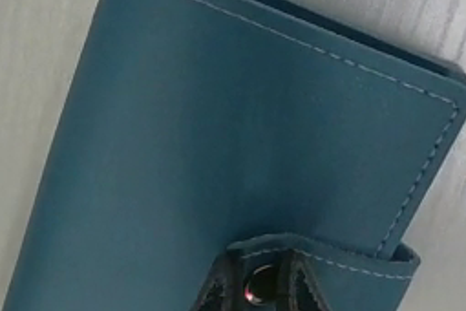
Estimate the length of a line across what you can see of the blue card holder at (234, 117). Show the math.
Physical size: about 8.2 cm
Edge pixels: (48, 158), (409, 279)
Apparent size = sqrt((409 - 48)^2 + (279 - 158)^2) = 381 px
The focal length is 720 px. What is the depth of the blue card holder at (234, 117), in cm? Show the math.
Depth = focal length * physical size / apparent size = 720 * 8.2 / 381 = 15.5 cm
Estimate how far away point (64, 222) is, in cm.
15.3
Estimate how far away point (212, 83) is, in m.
0.14
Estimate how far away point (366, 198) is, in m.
0.15
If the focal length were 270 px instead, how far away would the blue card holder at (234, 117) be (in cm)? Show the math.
Depth = focal length * physical size / apparent size = 270 * 8.2 / 381 = 5.8 cm
